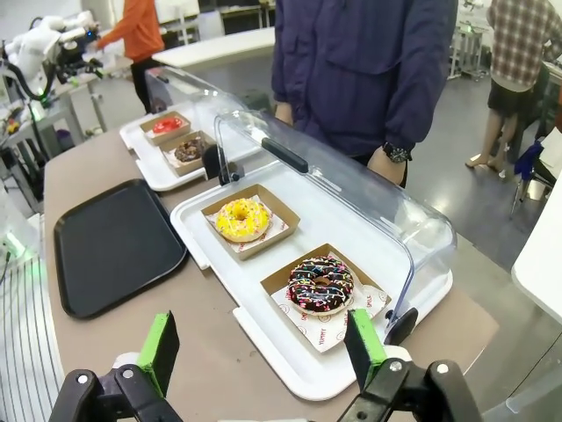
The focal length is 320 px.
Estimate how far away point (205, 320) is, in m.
0.444
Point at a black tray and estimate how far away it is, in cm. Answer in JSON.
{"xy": [118, 243], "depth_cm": 57.6}
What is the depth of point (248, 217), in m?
0.551
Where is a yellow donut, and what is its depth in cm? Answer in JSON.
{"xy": [242, 220], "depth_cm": 57.0}
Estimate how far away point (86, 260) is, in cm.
54.8
